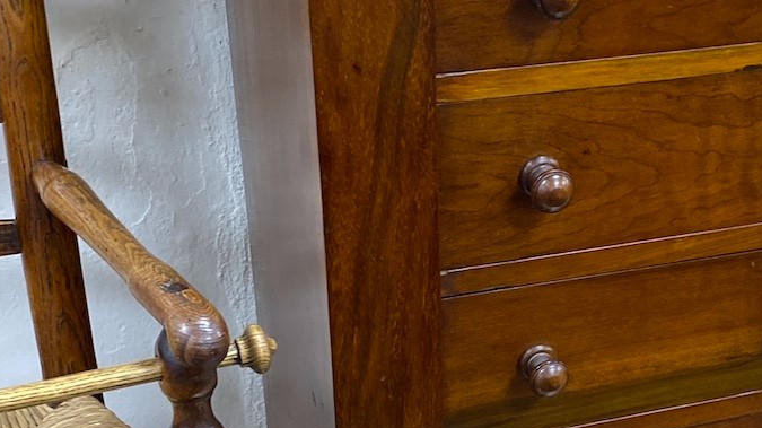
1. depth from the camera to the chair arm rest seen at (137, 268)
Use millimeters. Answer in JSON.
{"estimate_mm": 1542}
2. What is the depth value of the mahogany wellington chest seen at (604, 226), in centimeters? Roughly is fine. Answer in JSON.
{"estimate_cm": 165}
